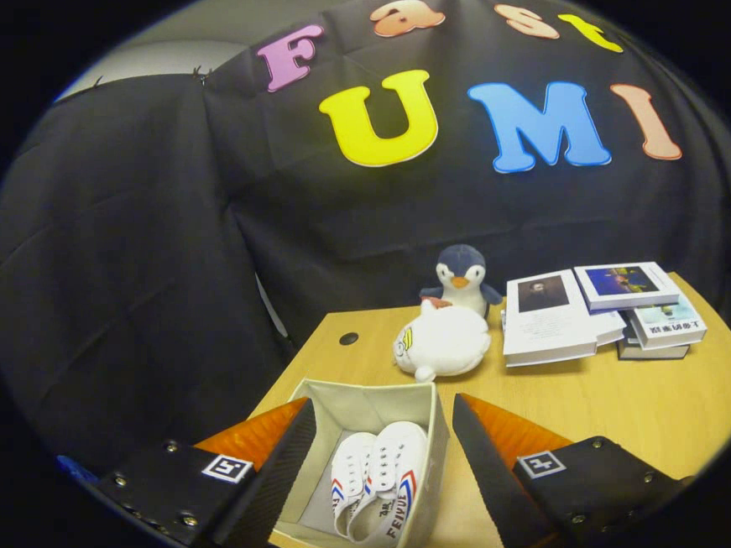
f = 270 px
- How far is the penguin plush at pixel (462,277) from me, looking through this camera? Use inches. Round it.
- 21 in
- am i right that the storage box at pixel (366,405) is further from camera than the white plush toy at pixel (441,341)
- no
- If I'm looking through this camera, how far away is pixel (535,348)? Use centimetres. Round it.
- 38 cm
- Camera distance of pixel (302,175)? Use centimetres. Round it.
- 80 cm
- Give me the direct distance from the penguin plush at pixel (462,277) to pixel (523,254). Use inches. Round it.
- 12 in
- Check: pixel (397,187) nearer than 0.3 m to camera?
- no
